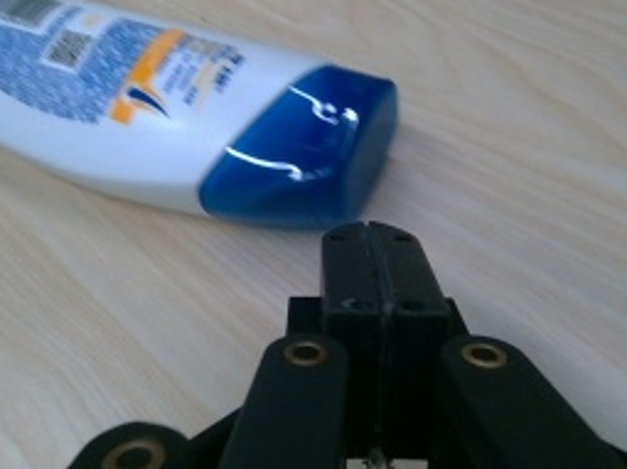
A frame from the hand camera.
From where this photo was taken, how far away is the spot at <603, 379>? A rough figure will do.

5 inches

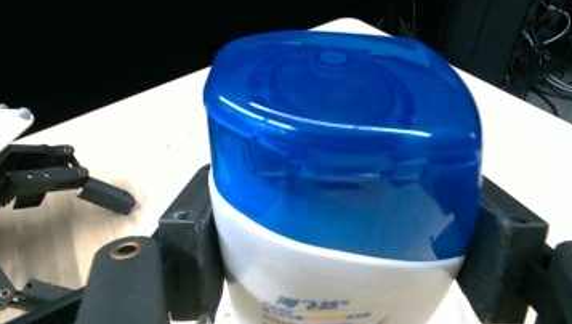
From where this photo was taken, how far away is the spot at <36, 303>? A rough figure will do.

9 inches

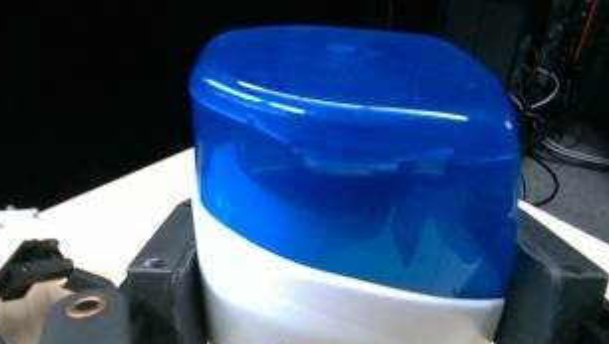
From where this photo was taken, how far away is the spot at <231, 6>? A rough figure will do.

37 inches

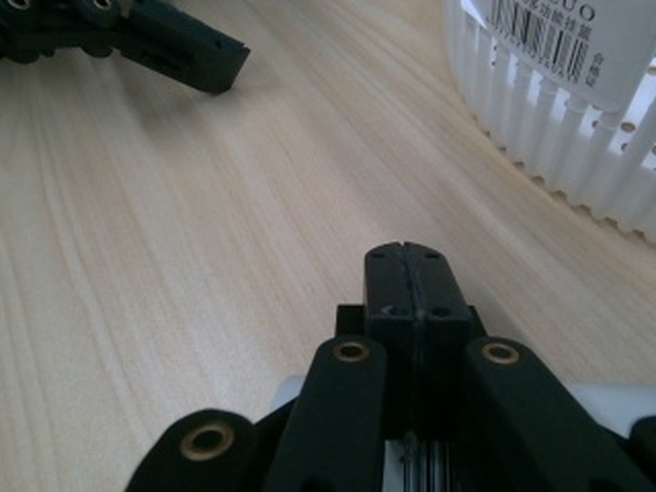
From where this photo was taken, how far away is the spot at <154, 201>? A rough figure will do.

7 inches

